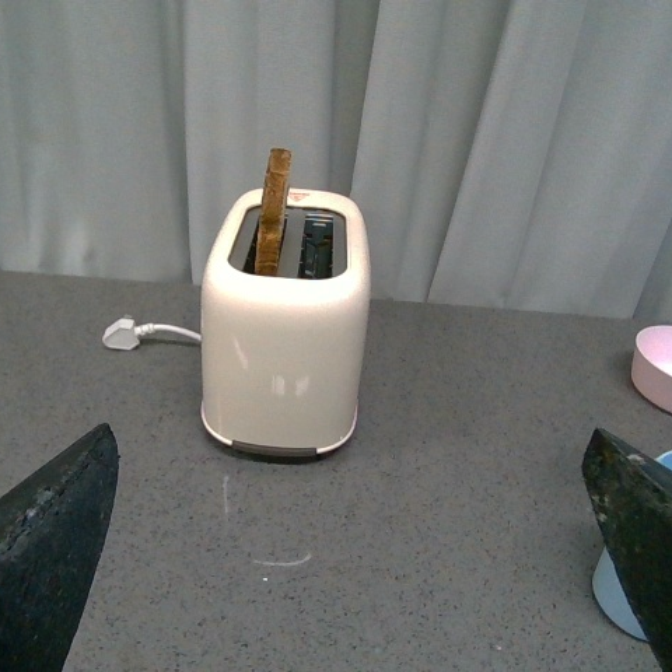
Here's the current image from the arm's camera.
Which is farther from the spot the photo was taken from, the grey table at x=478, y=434 or the cream toaster?
grey table
is the cream toaster thinner than 5.8 cm across
no
how far is it the grey table to the cream toaster at x=280, y=338
Measure in centimetres. A rough figure will do. Number only.
23
